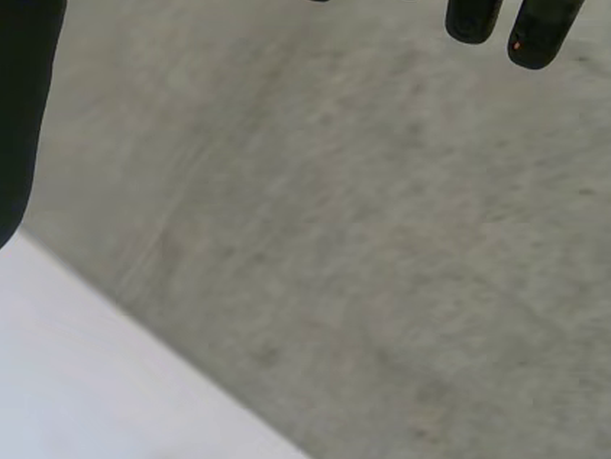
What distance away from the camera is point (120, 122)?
2.408 feet

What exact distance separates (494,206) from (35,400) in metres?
0.51

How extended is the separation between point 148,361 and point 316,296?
0.704 feet

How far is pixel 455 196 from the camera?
0.66 metres

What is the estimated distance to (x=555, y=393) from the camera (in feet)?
2.15

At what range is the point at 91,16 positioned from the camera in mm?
730

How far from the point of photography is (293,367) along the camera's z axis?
0.71 m

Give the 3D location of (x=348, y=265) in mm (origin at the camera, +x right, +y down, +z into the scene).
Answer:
(51, 43, 690)

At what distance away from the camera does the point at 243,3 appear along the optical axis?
0.69 meters

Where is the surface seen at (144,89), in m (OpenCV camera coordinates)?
(-0.208, -0.182, 0.724)

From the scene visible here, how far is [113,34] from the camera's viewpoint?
726 millimetres

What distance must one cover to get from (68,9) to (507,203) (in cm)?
61.2

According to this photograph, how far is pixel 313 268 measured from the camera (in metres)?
0.70

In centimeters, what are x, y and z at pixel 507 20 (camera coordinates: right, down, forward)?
(22.7, -23.4, 63.0)

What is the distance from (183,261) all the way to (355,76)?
31.6 centimetres

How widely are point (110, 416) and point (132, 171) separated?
0.31 m

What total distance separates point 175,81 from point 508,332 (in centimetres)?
50.3

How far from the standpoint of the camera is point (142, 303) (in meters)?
0.75
